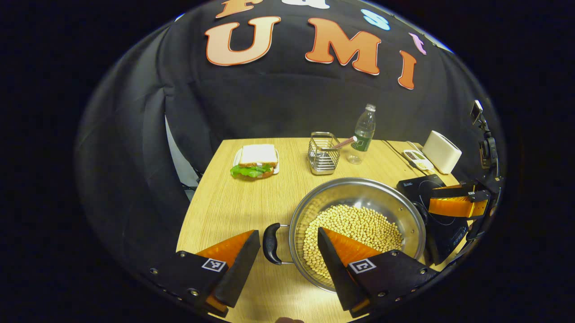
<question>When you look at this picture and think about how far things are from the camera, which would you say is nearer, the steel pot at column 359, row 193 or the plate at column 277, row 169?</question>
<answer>the steel pot</answer>
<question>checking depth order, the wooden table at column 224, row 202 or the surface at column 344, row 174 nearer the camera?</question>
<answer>the wooden table at column 224, row 202</answer>
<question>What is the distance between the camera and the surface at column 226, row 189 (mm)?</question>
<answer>351 millimeters</answer>
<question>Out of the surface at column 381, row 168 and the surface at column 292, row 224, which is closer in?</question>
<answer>the surface at column 292, row 224</answer>
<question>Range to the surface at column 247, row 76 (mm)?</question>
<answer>462 millimeters</answer>
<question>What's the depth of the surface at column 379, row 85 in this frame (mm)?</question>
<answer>448 millimeters</answer>
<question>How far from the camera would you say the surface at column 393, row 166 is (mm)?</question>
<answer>447 millimeters</answer>
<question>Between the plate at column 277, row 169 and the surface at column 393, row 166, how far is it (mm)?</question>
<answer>442 millimeters</answer>
